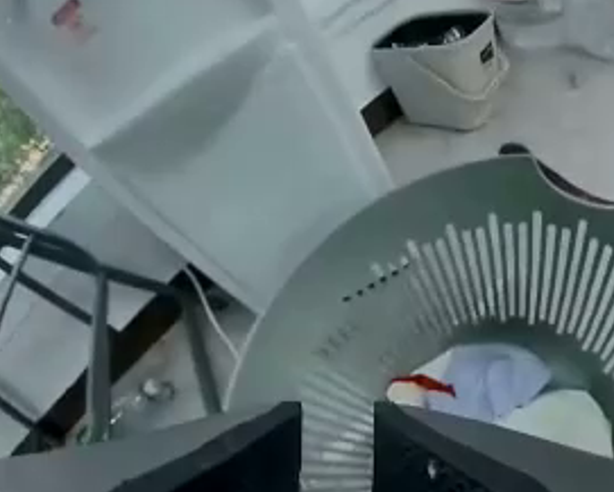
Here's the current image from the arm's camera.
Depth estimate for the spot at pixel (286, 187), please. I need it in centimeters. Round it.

That's 42 cm.

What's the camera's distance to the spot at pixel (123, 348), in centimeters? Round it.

About 79 cm from the camera.

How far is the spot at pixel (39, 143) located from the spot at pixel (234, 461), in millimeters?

It comes to 1055 mm.

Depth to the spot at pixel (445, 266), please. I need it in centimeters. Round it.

I'd estimate 32 cm.

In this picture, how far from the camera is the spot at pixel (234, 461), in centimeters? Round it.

Maybe 8 cm.

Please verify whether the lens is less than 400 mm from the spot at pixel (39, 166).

No

